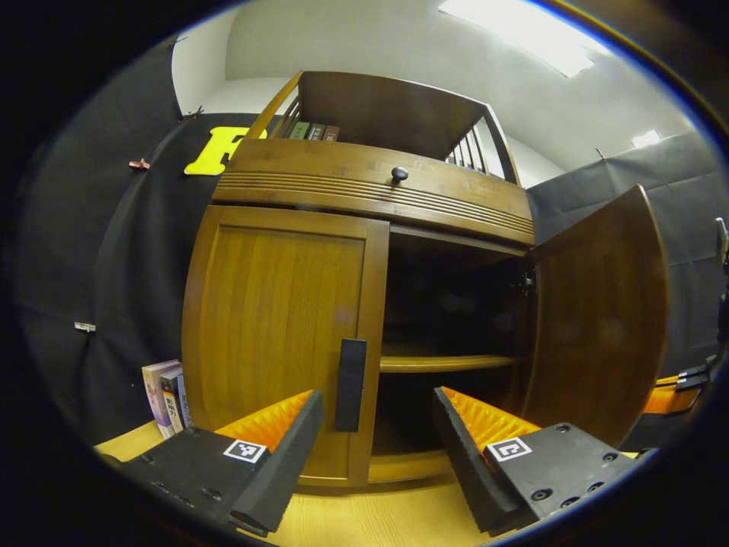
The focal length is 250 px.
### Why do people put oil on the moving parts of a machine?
Oil reduces friction, so the parts move smoothly and wear out more slowly.

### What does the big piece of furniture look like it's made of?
It looks like it's made of brown wood.

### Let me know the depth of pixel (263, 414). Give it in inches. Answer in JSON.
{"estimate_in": 4.0}

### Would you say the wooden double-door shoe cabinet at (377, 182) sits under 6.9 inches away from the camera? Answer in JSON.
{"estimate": false}

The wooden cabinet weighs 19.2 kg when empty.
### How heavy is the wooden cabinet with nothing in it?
19.2 kg

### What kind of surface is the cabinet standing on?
A light, wood-look surface

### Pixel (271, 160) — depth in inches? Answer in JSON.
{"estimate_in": 13.4}

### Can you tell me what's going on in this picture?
A gripper with two orange-and-black fingers is in front of a wooden cabinet that has one door open and one closed, with black cloth hanging behind it.

